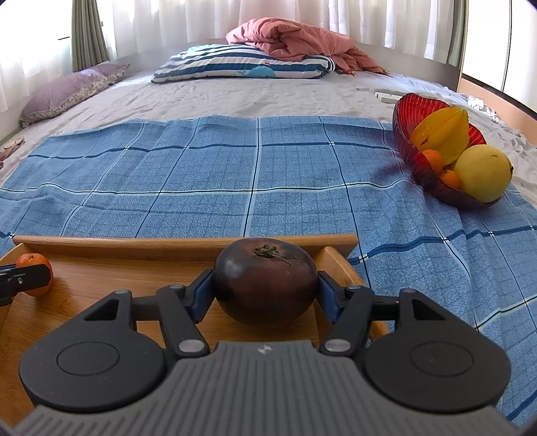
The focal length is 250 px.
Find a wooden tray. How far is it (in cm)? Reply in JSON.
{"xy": [90, 268], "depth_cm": 18.4}
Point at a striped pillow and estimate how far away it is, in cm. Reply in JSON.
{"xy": [213, 59], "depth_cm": 79.5}
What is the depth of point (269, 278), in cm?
11.1
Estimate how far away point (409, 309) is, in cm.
7.0
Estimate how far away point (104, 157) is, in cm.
34.2
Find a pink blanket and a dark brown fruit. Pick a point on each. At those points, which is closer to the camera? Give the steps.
Pink blanket: at (286, 40), depth ~ 74.6 cm
Dark brown fruit: at (265, 282), depth ~ 11.1 cm
Compare the depths: 11.1 < 74.6
Closer to the camera: dark brown fruit
